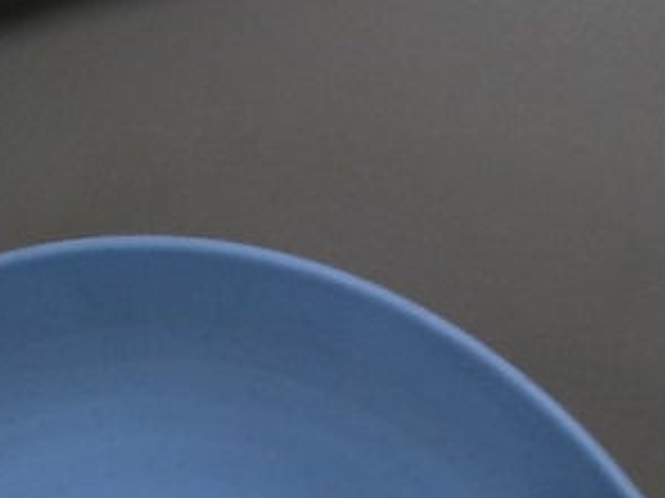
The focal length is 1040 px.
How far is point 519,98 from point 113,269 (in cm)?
9.1

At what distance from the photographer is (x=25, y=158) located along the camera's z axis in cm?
23.6

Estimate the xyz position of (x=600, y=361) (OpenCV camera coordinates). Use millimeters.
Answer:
(54, 23, 209)

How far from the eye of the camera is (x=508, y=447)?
0.189 metres

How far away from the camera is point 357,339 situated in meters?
0.196

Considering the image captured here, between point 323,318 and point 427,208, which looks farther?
point 427,208

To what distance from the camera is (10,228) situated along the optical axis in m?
0.234

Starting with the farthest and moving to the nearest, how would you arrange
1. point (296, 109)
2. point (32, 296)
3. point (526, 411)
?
point (296, 109), point (32, 296), point (526, 411)

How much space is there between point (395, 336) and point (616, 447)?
5.2 centimetres

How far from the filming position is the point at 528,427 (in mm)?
184

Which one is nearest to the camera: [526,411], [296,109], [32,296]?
[526,411]

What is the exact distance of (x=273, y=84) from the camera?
230 mm

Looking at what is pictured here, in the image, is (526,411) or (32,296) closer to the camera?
(526,411)

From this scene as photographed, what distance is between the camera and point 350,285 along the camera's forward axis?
190 millimetres

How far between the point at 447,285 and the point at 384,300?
31 mm

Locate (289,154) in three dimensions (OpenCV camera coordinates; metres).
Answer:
(-0.009, -0.020, 0.227)

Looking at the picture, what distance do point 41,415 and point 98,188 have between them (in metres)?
0.052

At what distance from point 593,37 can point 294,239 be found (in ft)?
0.250

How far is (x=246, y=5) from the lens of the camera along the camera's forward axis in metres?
0.234

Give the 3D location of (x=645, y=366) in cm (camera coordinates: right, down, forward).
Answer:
(6.3, 2.3, 20.7)

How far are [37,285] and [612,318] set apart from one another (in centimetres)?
11.4

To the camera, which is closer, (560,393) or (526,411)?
(526,411)

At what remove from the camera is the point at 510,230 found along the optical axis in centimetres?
21.6
